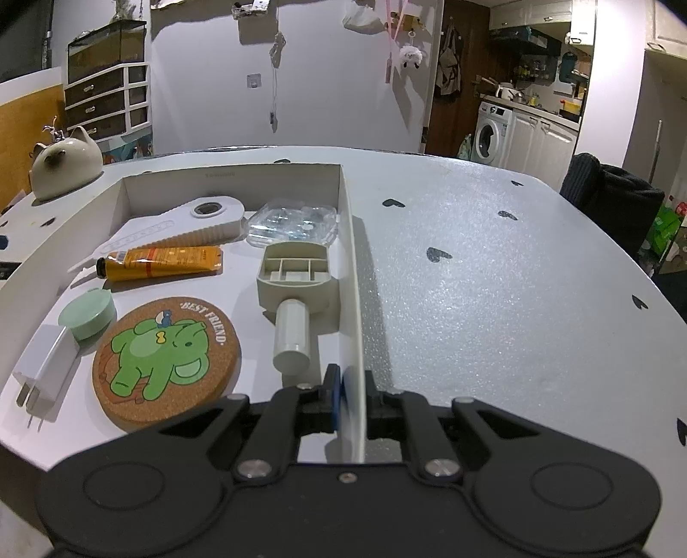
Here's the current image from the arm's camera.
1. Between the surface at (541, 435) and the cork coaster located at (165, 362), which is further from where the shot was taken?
the cork coaster located at (165, 362)
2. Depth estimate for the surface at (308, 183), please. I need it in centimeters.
Its depth is about 32.4 centimeters.
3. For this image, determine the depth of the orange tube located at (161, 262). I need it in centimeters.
Its depth is about 22.3 centimeters.
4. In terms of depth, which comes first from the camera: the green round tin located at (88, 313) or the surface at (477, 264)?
The green round tin located at (88, 313) is closest.
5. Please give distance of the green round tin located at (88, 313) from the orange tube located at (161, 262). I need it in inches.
Around 2.9 inches.
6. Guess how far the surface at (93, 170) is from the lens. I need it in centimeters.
Its depth is about 44.5 centimeters.
